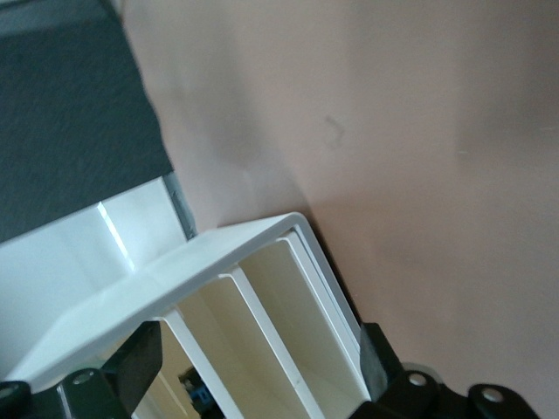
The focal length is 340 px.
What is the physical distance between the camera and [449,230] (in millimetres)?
214

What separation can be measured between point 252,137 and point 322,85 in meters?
0.136

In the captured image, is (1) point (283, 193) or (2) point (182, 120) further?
(2) point (182, 120)

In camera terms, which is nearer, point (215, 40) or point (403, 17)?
point (403, 17)

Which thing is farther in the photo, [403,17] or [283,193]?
[283,193]

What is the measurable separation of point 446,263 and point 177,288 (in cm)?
20.9

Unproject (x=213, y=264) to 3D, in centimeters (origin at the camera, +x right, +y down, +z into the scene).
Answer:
(-6.0, 4.5, 29.5)

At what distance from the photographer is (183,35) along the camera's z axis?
391mm

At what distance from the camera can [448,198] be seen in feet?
0.669

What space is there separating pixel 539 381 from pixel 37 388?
332 mm

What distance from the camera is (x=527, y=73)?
0.144m

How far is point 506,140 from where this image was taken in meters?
0.163

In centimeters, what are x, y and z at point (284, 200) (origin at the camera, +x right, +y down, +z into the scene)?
(0.2, -1.4, 37.5)

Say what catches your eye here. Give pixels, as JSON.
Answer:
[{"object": "drawer", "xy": [300, 319]}]

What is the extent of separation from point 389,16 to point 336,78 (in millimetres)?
57

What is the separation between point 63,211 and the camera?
2.520m

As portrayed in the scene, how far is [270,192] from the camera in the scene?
39.4cm

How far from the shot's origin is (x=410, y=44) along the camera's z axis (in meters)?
0.180
